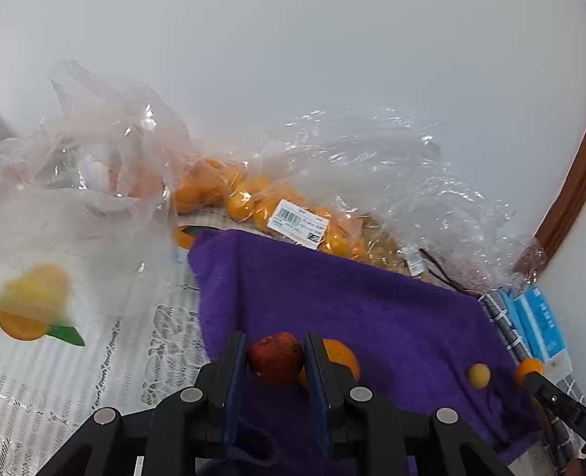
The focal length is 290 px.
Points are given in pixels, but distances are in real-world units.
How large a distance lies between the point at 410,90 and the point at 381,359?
346 millimetres

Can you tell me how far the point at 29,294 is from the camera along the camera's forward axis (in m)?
0.128

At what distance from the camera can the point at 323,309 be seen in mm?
239

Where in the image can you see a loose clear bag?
[60,213]

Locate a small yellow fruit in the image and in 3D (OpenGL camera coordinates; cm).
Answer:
[479,374], at (19.1, -13.0, -22.1)

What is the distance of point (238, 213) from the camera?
30.3 cm

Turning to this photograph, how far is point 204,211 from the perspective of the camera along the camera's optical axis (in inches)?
11.82

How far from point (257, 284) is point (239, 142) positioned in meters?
0.201

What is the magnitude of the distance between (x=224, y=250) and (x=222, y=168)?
14.9 cm

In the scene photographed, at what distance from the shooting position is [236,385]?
84mm

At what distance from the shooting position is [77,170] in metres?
0.151

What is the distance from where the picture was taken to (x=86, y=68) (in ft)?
0.819

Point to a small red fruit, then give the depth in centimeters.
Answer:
(275, 358), 10.5 centimeters

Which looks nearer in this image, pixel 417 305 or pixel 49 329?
pixel 49 329

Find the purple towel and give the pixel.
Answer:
[353,307]

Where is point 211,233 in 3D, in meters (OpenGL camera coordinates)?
(-0.075, 0.005, -0.259)

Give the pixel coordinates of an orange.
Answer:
(342,356)

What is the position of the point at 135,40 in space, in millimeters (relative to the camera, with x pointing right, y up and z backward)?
(-184, 249, -251)

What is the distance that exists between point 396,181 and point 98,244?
35.9 cm

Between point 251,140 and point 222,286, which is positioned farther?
point 251,140

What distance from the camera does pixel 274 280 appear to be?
0.738 feet

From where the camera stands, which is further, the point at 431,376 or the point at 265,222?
the point at 265,222
